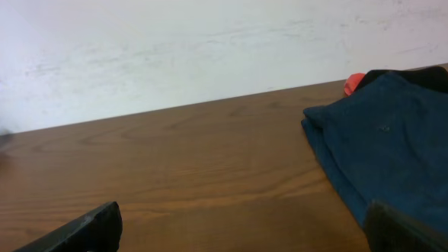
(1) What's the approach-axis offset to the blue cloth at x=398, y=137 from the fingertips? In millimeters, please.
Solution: 270 millimeters
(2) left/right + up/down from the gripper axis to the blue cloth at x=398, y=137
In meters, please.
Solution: 0.24 meters right, 0.10 meters down
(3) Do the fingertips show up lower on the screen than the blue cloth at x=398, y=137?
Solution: yes
